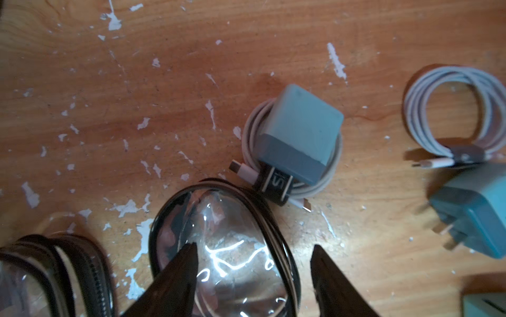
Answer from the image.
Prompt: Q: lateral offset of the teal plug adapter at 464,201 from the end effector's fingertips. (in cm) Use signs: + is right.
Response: 13

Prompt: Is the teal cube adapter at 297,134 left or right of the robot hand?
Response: right

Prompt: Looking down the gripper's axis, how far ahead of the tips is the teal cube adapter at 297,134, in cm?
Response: 3

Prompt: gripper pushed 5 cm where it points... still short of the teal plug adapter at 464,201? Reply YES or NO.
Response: NO

